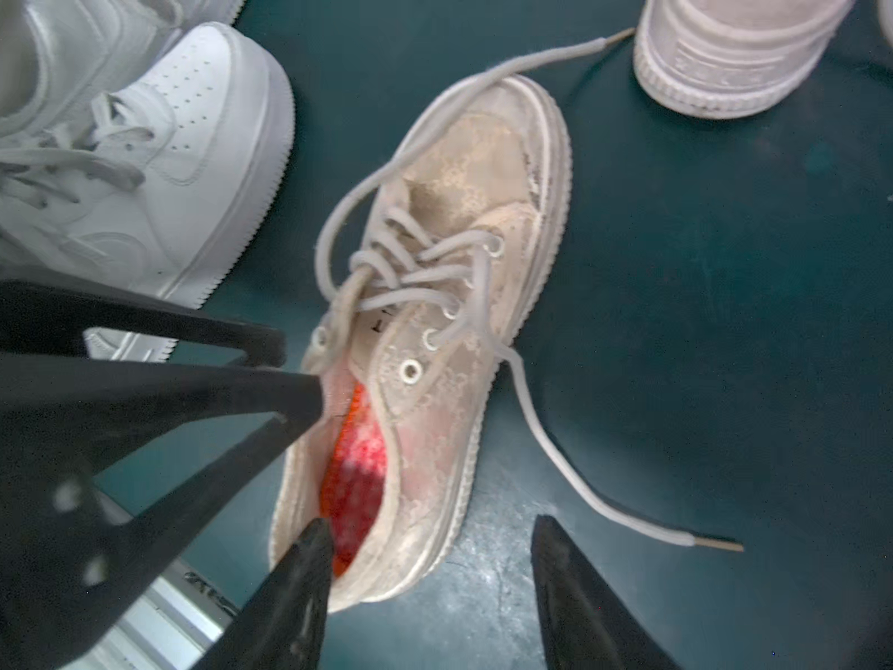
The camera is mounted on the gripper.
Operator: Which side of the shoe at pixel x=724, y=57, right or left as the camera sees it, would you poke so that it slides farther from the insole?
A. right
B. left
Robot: B.
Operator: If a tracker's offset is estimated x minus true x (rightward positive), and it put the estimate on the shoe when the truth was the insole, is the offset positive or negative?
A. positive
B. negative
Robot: A.
